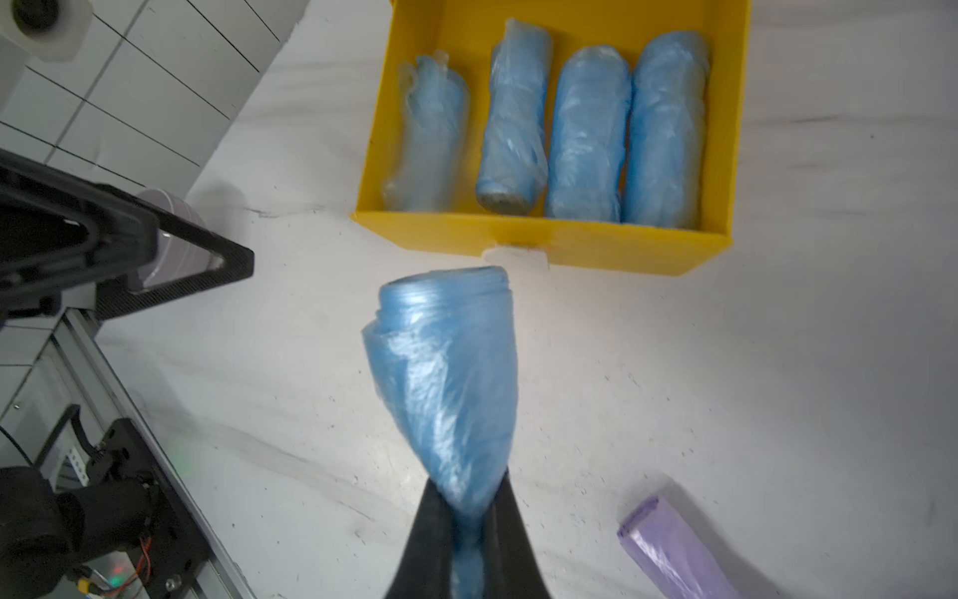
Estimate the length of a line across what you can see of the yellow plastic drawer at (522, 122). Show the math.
Actual span ≈ 18.9 cm
Opposite edges: (375, 111), (738, 139)
Apparent span = √((738 − 375)² + (139 − 111)²) = 364 px
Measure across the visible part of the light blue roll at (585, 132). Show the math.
Actual span ≈ 4.1 cm
Opposite edges: (552, 129), (625, 136)
Apparent span = √((625 − 552)² + (136 − 129)²) = 73 px
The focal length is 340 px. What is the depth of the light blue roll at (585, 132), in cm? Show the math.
Distance = focal length × actual span / apparent span = 340 × 4.1 / 73 = 19.1 cm
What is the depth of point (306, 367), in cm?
33.5
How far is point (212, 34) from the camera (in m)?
0.452
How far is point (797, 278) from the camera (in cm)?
23.5
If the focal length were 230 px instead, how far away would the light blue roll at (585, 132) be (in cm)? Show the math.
Distance = focal length × actual span / apparent span = 230 × 4.1 / 73 = 12.9 cm
